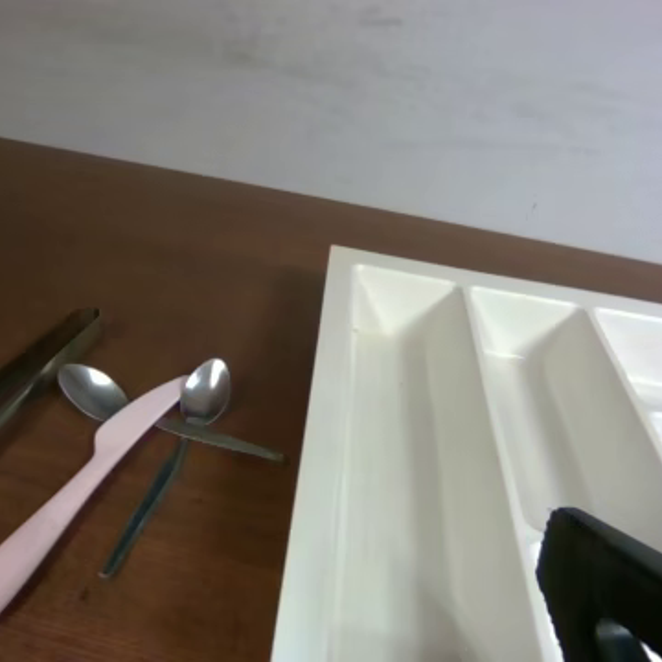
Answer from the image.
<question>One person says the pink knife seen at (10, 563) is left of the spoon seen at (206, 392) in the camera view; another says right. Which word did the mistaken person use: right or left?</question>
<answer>Right</answer>
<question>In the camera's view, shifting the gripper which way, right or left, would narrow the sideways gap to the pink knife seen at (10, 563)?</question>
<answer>Left</answer>
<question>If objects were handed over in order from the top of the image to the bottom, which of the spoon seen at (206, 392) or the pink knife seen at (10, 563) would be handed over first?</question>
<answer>The spoon</answer>
